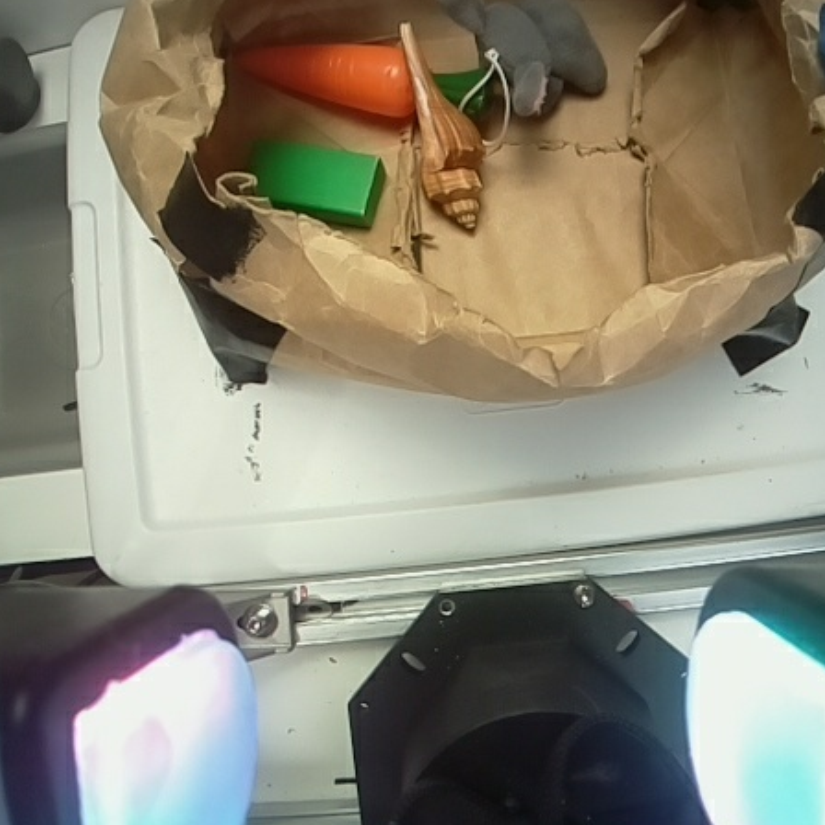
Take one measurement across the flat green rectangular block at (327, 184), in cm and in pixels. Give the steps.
Real size ≈ 6.1 cm
Opposite edges: (250, 170), (379, 194)
Size in the image = √((379 - 250)² + (194 - 170)²) = 131 px
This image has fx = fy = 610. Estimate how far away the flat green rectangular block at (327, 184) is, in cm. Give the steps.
Depth = focal length × real size / size in the image = 610 × 6.1 / 131 = 28.4 cm
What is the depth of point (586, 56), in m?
0.264
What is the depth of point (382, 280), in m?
0.160
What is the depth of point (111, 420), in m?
0.288
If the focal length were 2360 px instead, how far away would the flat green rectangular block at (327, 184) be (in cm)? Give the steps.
Depth = focal length × real size / size in the image = 2360 × 6.1 / 131 = 109.9 cm
